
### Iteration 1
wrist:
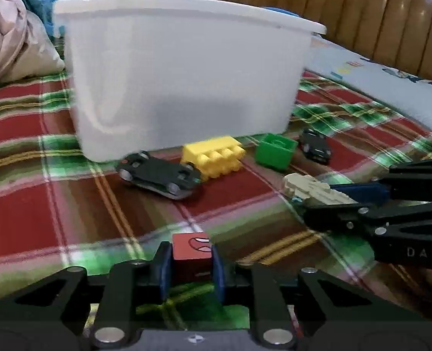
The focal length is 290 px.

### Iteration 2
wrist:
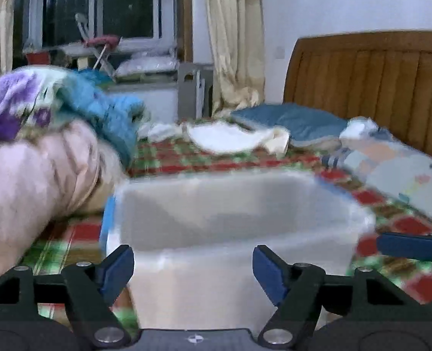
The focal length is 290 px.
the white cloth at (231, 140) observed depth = 42 in.
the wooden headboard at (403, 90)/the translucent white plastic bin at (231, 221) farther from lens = The wooden headboard.
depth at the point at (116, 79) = 79 in.
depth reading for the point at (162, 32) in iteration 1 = 7 in.
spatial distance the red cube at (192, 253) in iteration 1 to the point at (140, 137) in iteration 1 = 5 in.
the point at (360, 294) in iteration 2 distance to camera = 3 in.
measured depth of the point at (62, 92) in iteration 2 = 19 in.
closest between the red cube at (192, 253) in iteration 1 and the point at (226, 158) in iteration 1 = The red cube at (192, 253) in iteration 1.
